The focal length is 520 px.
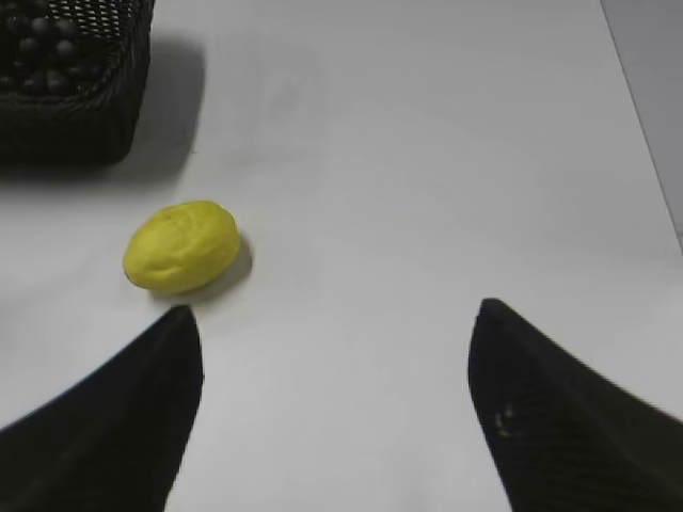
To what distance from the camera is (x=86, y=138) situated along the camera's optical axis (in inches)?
16.22

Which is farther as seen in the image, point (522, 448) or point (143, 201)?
point (143, 201)

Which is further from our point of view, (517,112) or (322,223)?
(517,112)

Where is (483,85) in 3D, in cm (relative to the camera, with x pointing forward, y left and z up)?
(51.2, -13.6, 14.7)

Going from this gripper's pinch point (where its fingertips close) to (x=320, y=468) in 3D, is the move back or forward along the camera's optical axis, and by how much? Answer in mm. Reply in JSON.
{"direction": "forward", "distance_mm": 219}

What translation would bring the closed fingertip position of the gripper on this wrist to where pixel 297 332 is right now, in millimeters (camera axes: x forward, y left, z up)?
(264, 33, -45)

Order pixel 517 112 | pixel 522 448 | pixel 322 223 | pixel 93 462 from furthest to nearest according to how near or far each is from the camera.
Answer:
pixel 517 112, pixel 322 223, pixel 522 448, pixel 93 462

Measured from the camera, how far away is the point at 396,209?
0.440 meters

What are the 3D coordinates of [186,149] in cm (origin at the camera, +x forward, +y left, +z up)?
(46.9, 14.1, 7.7)

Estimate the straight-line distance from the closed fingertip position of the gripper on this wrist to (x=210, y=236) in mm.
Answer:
266

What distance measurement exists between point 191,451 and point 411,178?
0.893 feet

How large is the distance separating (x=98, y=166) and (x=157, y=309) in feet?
0.496

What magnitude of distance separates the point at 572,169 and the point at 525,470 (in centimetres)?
41.9

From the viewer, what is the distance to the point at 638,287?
0.409 metres

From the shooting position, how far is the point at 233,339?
1.253ft

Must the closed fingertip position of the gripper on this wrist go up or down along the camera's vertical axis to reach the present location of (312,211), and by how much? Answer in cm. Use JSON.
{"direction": "up", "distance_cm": 4.6}

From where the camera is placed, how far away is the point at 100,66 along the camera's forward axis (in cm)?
49.4

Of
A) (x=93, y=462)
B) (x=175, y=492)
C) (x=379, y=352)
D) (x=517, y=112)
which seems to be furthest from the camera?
(x=517, y=112)

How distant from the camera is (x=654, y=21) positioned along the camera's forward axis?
0.471 m

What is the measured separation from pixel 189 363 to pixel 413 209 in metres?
0.346

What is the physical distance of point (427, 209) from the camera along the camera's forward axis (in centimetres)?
44.1

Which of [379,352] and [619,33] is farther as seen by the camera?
[619,33]

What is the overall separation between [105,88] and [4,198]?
0.467 ft

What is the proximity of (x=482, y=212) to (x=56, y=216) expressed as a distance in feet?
1.154

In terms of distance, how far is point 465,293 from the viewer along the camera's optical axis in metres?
0.403

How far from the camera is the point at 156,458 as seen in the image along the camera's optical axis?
0.308 ft

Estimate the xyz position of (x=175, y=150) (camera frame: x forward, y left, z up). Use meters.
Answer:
(0.468, 0.150, 0.076)
